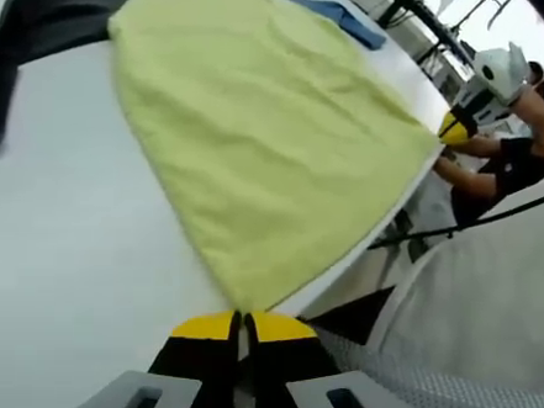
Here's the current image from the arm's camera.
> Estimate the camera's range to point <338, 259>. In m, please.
~0.171 m
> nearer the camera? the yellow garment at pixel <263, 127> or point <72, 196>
point <72, 196>
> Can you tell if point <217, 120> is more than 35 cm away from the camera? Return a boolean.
false
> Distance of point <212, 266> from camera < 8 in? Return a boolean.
true
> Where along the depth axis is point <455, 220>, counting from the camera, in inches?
~27.0 in
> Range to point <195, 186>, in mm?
~141 mm
